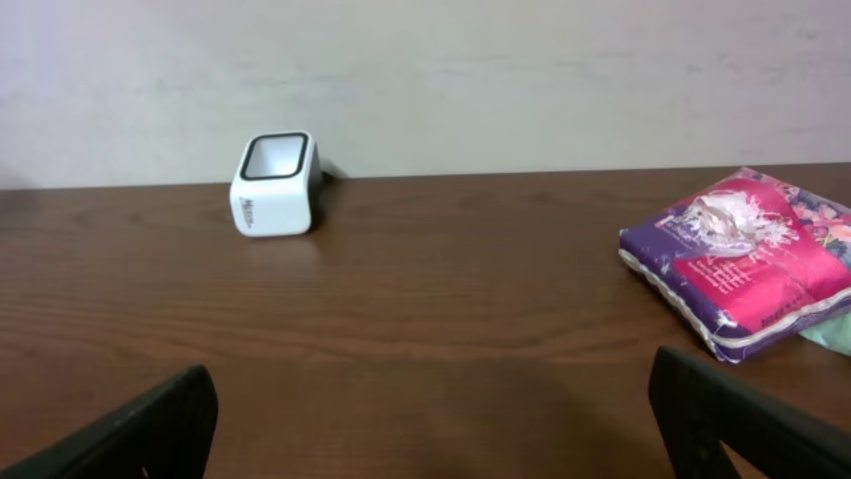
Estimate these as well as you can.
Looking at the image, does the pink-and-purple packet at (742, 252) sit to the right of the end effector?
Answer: Yes
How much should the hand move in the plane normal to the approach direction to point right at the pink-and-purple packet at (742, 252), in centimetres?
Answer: 22.0 centimetres right and 6.0 centimetres down
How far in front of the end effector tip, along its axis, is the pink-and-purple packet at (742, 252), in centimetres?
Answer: 19.4 centimetres
